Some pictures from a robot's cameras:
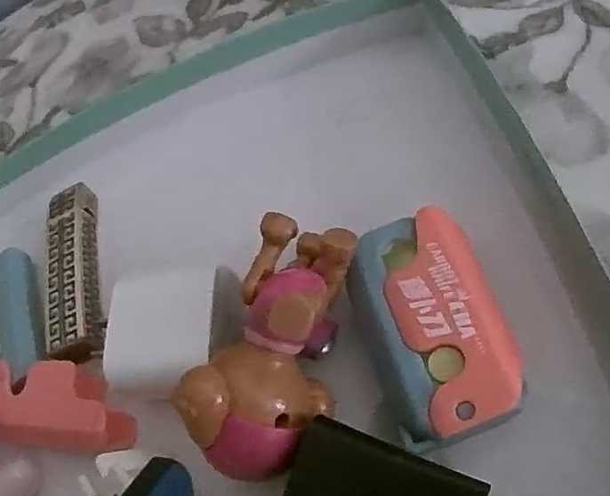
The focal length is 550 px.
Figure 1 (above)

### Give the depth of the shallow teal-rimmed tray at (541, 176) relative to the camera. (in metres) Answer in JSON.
{"estimate_m": 0.163}

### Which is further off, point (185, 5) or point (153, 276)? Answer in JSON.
{"estimate": "point (185, 5)"}

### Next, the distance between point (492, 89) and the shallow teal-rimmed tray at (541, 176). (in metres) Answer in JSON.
{"estimate_m": 0.040}

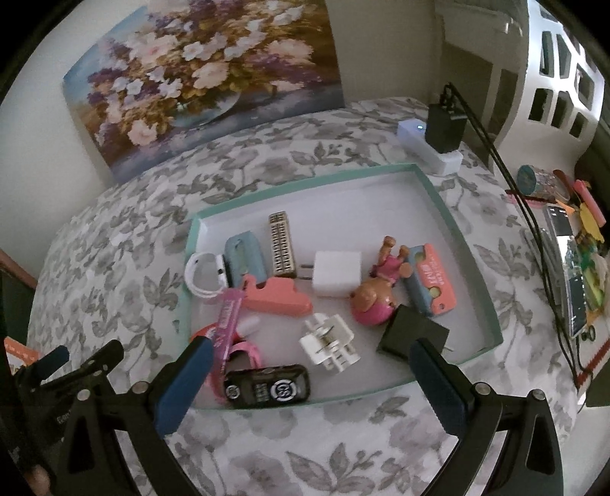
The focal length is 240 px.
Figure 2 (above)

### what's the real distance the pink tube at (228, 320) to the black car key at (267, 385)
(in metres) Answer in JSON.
{"estimate_m": 0.066}

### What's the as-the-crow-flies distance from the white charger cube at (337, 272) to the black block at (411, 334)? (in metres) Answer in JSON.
{"estimate_m": 0.081}

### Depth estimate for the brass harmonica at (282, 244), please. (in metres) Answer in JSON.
{"estimate_m": 0.240}

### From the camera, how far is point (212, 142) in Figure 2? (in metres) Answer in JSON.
{"estimate_m": 0.411}

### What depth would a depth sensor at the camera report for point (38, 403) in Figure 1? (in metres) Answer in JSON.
{"estimate_m": 0.180}

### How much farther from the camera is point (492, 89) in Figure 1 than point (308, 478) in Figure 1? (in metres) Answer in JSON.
{"estimate_m": 0.051}

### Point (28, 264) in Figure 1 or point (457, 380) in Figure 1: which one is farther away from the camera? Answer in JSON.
{"estimate": "point (28, 264) in Figure 1"}

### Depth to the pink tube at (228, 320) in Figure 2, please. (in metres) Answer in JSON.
{"estimate_m": 0.193}

